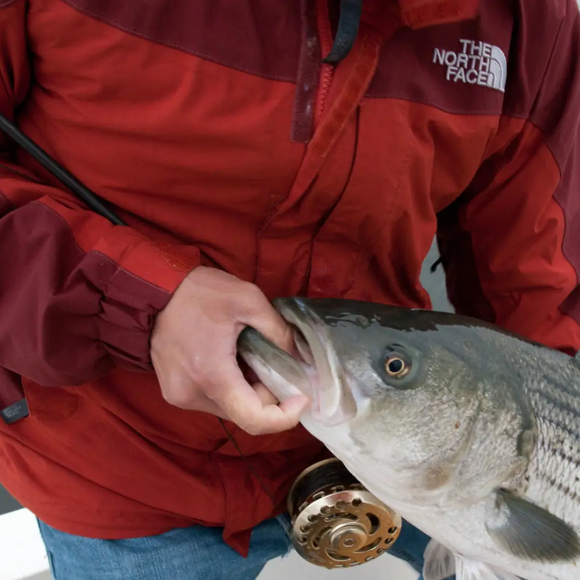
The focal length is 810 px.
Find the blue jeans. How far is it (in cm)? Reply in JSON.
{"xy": [186, 553], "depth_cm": 69.3}
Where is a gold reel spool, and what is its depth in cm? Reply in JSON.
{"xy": [339, 518], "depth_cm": 71.4}
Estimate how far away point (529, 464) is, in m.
0.64
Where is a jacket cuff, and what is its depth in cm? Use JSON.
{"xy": [140, 299], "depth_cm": 52.7}
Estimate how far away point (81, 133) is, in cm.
57.5
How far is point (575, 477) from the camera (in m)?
0.65
